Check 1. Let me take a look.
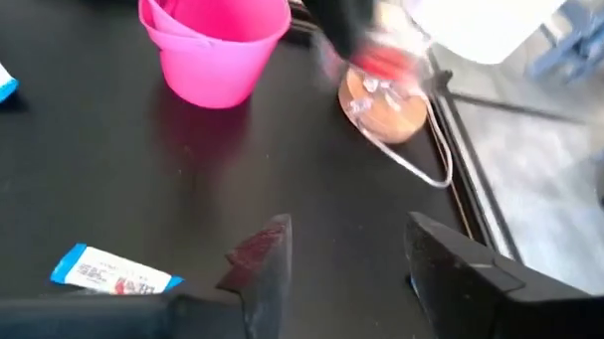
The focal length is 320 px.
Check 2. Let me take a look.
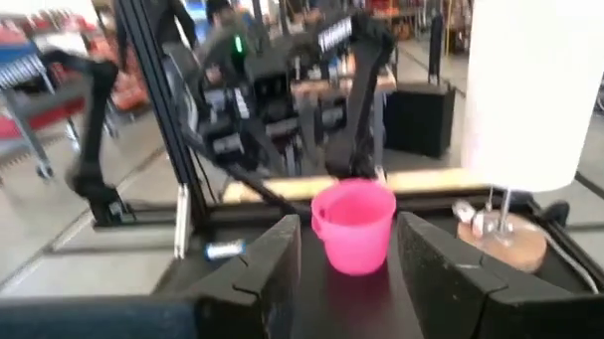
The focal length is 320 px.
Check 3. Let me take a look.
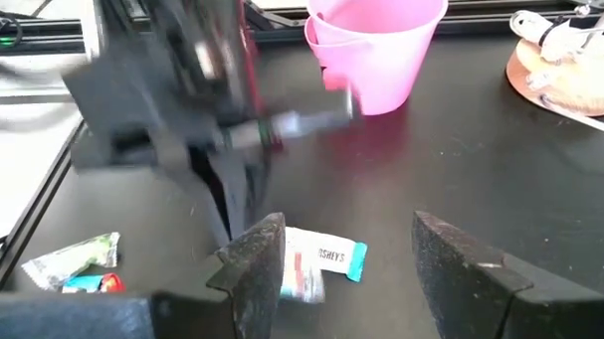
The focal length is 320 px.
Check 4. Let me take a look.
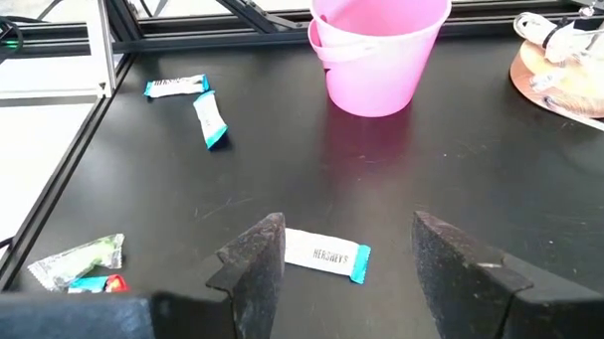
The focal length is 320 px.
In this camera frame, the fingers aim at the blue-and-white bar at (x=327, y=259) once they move down.
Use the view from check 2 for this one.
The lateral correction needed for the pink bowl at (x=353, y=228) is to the right.
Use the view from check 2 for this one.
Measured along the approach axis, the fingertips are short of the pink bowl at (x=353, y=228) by 35 centimetres.
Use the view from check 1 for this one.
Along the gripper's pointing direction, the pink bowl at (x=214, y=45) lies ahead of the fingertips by 22 centimetres.
